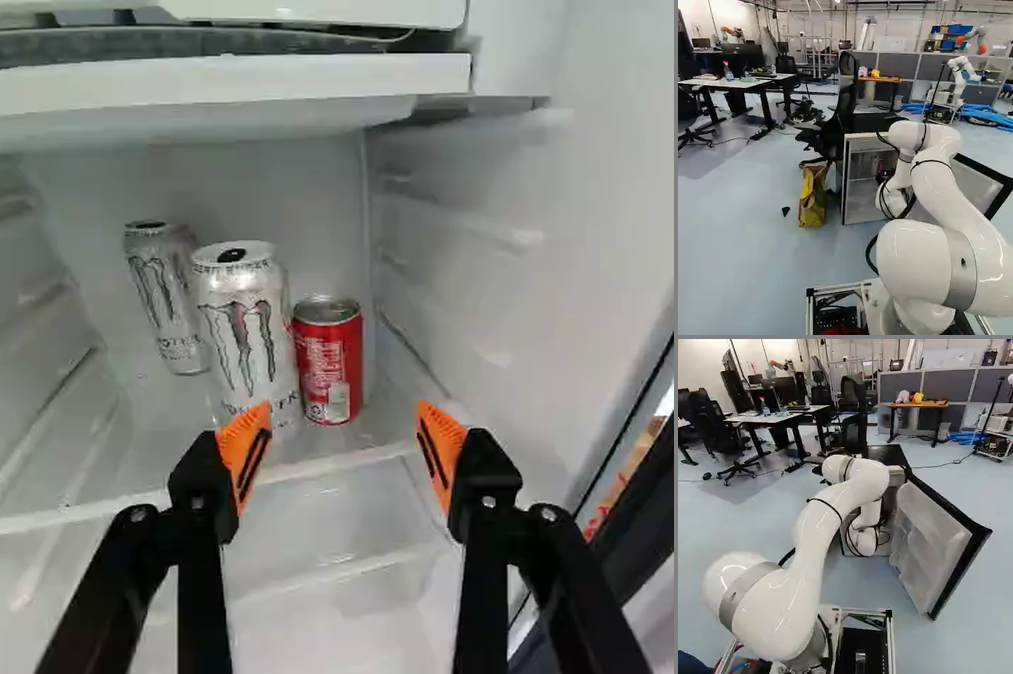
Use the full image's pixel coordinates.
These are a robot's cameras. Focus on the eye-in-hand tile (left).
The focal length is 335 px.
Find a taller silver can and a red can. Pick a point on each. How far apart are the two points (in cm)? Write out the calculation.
Taller silver can: pixel (248, 334), depth: about 22.0 cm
Red can: pixel (330, 364), depth: about 26.4 cm
Difference in the image plane: about 5.7 cm
Depth difference = 26.4 - 22.0 = 4.4 cm
Distance = sqrt(difference in the image plane^2 + depth difference^2) = sqrt(5.7^2 + 4.4^2) = 7.2 cm
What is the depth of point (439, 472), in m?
0.153
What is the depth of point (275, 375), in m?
0.244
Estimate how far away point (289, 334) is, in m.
0.244
